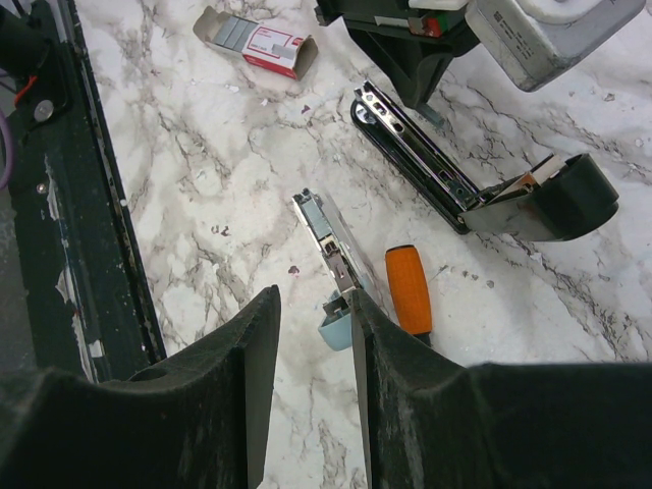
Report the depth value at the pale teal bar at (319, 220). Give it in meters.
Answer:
0.315
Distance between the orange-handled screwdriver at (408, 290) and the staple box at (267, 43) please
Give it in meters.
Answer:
0.274
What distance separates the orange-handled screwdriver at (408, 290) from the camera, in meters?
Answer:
0.283
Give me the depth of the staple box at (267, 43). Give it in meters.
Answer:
0.382
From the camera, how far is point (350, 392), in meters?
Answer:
0.302
